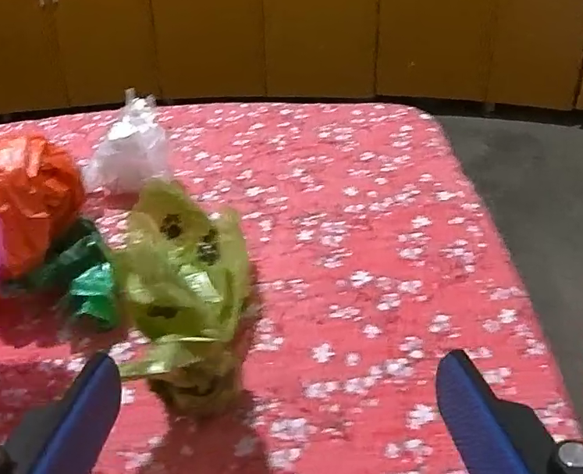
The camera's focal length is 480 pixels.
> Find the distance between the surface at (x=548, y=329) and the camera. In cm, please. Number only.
87.9
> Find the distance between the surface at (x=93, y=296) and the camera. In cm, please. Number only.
21.2
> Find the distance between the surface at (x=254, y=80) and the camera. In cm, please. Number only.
161.7
